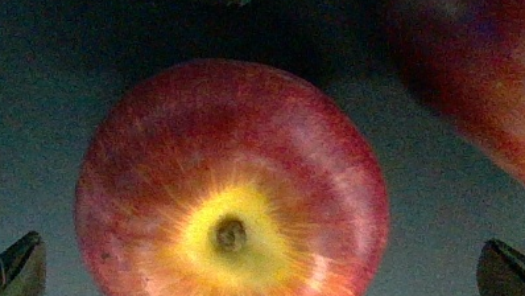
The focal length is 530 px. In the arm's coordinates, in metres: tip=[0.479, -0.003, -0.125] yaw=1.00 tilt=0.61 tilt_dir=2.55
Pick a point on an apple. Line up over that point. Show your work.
Apple: pixel (231, 209)
Going straight down, the gripper lands at: (251, 244)
Error right in the picture ≈ -0.005 m
Error up in the picture ≈ 0.008 m
Picture right, in the arm's axes = (cos(yaw), sin(yaw)) = (cos(1.00), sin(1.00)) = (0.540, 0.841)
Picture up, in the arm's axes = (-sin(yaw), cos(yaw)) = (-0.841, 0.540)
Move = error right × picture right + error up × picture up = -0.005 × (0.540, 0.841) + 0.008 × (-0.841, 0.540) = (-0.009, 0.000) m
Goal = tip + move = (0.479, -0.003) + (-0.009, 0.000) = (0.470, -0.003) m
Length of the move = √((-0.009)² + 0.000²) = 0.009 m
Lined up before the move (within 0.02 m)? 0.009 < 0.02, so yes
